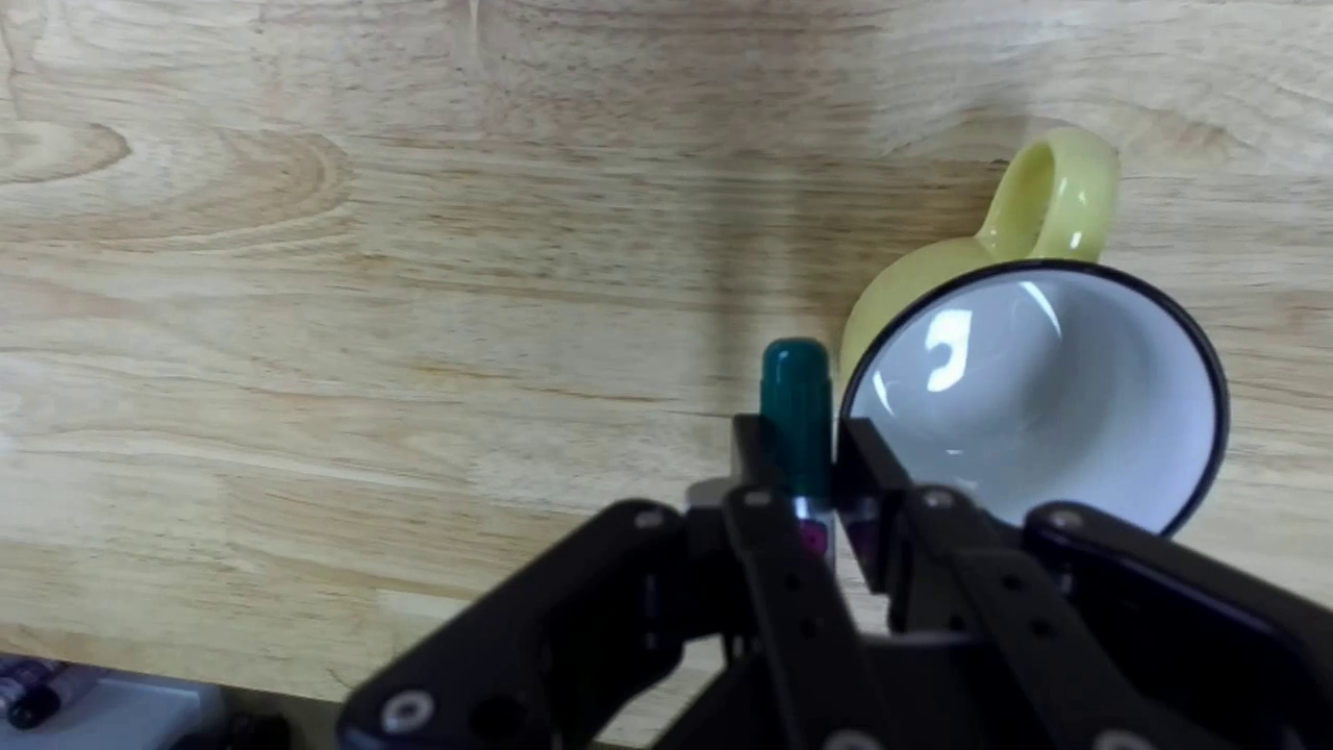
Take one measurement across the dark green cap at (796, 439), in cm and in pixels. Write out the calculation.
Real span ≈ 3.6 cm
Endpoints: (796, 338), (796, 498)
Span in the image = 498 - 338 = 160 px
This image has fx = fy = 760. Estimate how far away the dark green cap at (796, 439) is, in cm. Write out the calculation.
Distance = focal length · real span / span in the image = 760 · 3.6 / 160 = 17.1 cm
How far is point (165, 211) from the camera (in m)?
0.315
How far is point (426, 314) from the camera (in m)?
0.311
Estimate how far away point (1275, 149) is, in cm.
24.7
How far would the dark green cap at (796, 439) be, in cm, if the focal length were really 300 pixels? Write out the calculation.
Distance = focal length · real span / span in the image = 300 · 3.6 / 160 = 6.8 cm
